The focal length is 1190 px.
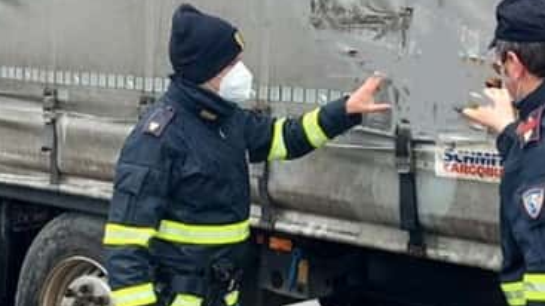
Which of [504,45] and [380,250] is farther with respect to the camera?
[380,250]

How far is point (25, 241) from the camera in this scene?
17.7 feet

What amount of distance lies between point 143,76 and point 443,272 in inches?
54.7

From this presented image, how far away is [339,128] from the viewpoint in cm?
372

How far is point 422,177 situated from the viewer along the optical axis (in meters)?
3.68

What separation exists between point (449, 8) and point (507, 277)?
1078 millimetres

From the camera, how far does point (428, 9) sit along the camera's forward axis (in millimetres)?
3660

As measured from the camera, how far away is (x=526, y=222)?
2.62 metres

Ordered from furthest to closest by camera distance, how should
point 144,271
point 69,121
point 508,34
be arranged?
point 69,121 → point 144,271 → point 508,34

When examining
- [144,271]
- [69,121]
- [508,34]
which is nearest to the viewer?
[508,34]

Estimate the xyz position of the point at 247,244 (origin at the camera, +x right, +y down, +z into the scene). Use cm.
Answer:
(-8, 30, 395)

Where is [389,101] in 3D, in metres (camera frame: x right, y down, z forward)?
(0.37, -0.16, 3.75)

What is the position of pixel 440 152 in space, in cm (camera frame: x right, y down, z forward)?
(51, 0, 363)

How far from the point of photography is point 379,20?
379 centimetres

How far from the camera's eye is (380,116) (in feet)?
12.4

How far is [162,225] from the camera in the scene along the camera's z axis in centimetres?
367

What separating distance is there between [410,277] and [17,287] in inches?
78.4

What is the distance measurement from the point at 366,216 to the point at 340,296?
543 mm

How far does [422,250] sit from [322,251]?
0.60 metres

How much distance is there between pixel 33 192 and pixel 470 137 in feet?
7.23

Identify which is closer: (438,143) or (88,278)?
(438,143)

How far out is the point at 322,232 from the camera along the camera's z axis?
4.02m
